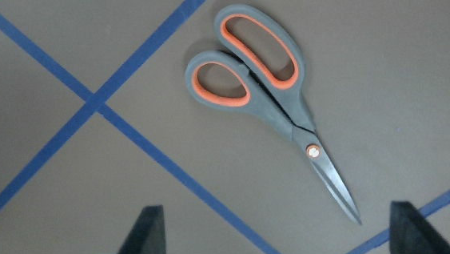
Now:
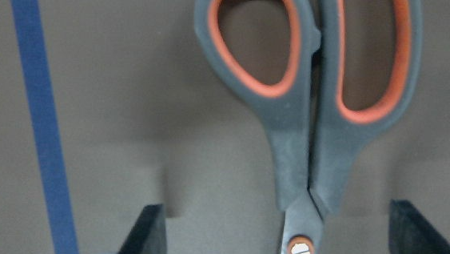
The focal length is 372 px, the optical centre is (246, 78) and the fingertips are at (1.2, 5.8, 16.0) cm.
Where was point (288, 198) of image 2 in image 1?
[290, 134]
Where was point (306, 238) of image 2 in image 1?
[312, 144]
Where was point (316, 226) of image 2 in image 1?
[311, 137]
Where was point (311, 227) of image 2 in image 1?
[310, 138]
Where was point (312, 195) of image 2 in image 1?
[299, 126]
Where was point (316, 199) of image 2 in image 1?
[303, 126]
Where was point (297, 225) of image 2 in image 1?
[304, 142]
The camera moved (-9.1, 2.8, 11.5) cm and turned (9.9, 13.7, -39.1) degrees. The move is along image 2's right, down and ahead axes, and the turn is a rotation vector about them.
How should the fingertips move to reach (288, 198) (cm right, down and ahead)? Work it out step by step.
Same point in image 1: (290, 134)
Lens distortion: small
Corrected for the turn = (290, 134) rotated by (-9.9, -13.7, 39.1) degrees = (137, 185)
Shift in x = 137 − 288 = -151 px
Pixels from centre = 137 − 246 = -109 px
Depth = (focal length × move right − pixels from centre × move ahead) / shift = (372 × (-9.1) − (-109) × 11.5) / (-151) = (-3385.2 − (-1253.5)) / (-151) = -2131.7 / (-151) = 14.1 cm
Right of the camera = (x − centre x) × depth / focal length = (288 − 246) × 14.1 / 372 = 1.6 cm
Down from the camera = (y − centre y) × depth / focal length = (198 − 78) × 14.1 / 372 = 4.5 cm
Offset = (right, down, depth) − fingertips = (1.6, 4.5, 14.1) − (1.2, 5.8, 16.0) = (0.4, -1.3, -1.9) cm
Between the fingers? maybe
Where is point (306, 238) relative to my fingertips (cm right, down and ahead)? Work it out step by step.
Same point in image 1: (312, 144)
Lens distortion: small
Corrected for the turn = (312, 144) rotated by (-9.9, -13.7, 39.1) degrees = (149, 207)
Shift in x = 149 − 306 = -157 px
Pixels from centre = 149 − 246 = -97 px
Depth = (focal length × move right − pixels from centre × move ahead) / shift = (372 × (-9.1) − (-97) × 11.5) / (-157) = (-3385.2 − (-1115.5)) / (-157) = -2269.7 / (-157) = 14.5 cm
Right of the camera = (x − centre x) × depth / focal length = (306 − 246) × 14.5 / 372 = 2.3 cm
Down from the camera = (y − centre y) × depth / focal length = (238 − 78) × 14.5 / 372 = 6.2 cm
Offset = (right, down, depth) − fingertips = (2.3, 6.2, 14.5) − (1.2, 5.8, 16.0) = (1.1, 0.4, -1.5) cm
Between the fingers? yes
